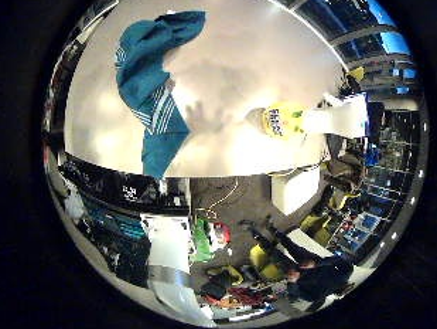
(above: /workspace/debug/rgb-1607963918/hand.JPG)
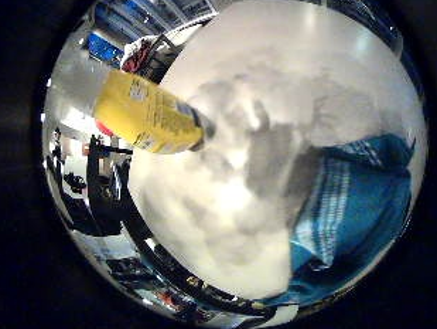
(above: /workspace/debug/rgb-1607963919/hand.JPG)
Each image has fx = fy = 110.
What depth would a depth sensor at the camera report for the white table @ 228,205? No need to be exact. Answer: 16 centimetres.
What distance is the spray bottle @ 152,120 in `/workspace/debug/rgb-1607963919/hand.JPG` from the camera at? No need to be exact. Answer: 9 centimetres.
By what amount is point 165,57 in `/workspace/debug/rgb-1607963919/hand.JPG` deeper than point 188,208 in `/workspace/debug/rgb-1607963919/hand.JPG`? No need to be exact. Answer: 122 centimetres.
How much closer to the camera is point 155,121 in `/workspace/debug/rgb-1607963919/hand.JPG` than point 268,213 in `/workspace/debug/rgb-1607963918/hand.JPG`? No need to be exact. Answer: 131 centimetres.
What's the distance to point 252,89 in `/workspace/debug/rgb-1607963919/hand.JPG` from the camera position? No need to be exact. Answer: 13 centimetres.
